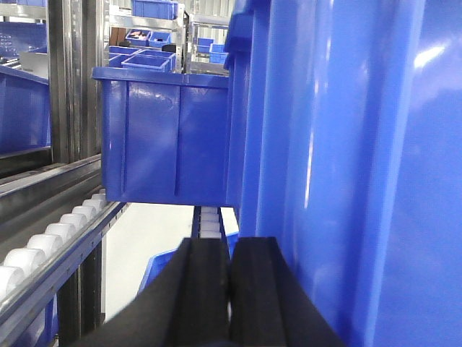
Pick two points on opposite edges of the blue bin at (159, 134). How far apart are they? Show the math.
Actual size ≈ 18.3 cm
Edges: (156, 201), (162, 74)
Apparent size = √((162 - 156)² + (201 - 74)²) = 127 px
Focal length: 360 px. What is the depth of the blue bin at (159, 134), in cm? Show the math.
Distance from the camera = focal length · actual size / apparent size = 360 · 18.3 / 127 = 51.9 cm
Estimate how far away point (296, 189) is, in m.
0.131
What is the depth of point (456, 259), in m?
0.119
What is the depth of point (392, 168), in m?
0.102
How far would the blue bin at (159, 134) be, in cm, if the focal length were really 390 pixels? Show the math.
Distance from the camera = focal length · actual size / apparent size = 390 · 18.3 / 127 = 56.2 cm
